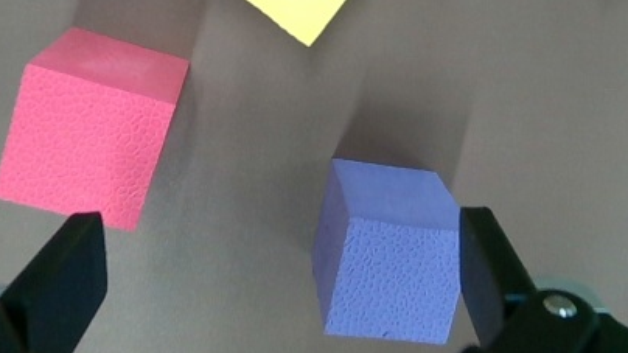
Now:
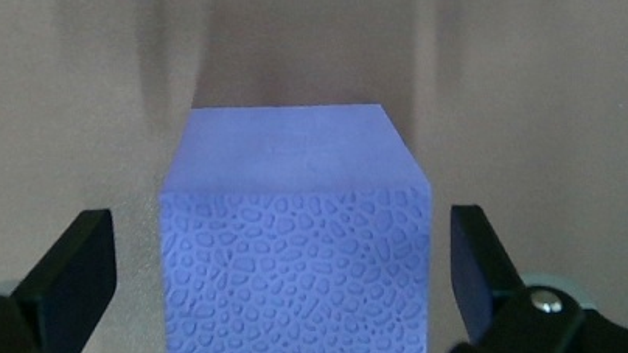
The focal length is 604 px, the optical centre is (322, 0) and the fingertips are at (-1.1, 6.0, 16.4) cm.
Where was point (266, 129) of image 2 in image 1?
[382, 182]
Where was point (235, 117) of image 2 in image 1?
[361, 169]
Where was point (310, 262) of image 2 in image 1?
[411, 259]
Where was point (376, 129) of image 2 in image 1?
[439, 191]
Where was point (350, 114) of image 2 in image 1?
[422, 177]
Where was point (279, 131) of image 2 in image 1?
[389, 184]
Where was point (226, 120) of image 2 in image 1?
[357, 171]
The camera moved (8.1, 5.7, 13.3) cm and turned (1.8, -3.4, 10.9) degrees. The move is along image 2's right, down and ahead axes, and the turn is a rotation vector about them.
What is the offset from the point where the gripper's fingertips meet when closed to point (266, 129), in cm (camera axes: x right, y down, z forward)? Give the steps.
Same point in image 1: (382, 182)
Lens distortion: small
With the camera's turn undone = (382, 182) rotated by (-1.8, 3.4, -10.9) degrees = (455, 186)
Parallax in x = 455 - 266 = 189 px
Pixels from centre = 455 - 322 = 133 px
Depth = (focal length * move right - pixels from centre * move ahead) / parallax = (604 * 8.1 - 133 * 13.3) / 189 = (4892.4 - 1768.9) / 189 = 3123.5 / 189 = 16.5 cm
Right of the camera = (x - centre x) * depth / focal length = (266 - 322) * 16.5 / 604 = -1.5 cm
Down from the camera = (y - centre y) * depth / focal length = (129 - 0) * 16.5 / 604 = 3.5 cm
Offset = (right, down, depth) - fingertips = (-1.5, 3.5, 16.5) - (-1.1, 6.0, 16.4) = (-0.4, -2.5, 0.1) cm
Would the fingertips close on that exact spot? no
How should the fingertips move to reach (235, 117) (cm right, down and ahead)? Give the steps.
Same point in image 1: (361, 169)
Lens distortion: small
With the camera's turn undone = (361, 169) rotated by (-1.8, 3.4, -10.9) degrees = (431, 177)
Parallax in x = 431 - 235 = 196 px
Pixels from centre = 431 - 322 = 109 px
Depth = (focal length * move right - pixels from centre * move ahead) / parallax = (604 * 8.1 - 109 * 13.3) / 196 = (4892.4 - 1449.7) / 196 = 3442.7 / 196 = 17.6 cm
Right of the camera = (x - centre x) * depth / focal length = (235 - 322) * 17.6 / 604 = -2.5 cm
Down from the camera = (y - centre y) * depth / focal length = (117 - 0) * 17.6 / 604 = 3.4 cm
Offset = (right, down, depth) - fingertips = (-2.5, 3.4, 17.6) - (-1.1, 6.0, 16.4) = (-1.4, -2.6, 1.2) cm
Would the fingertips close on that exact spot? no
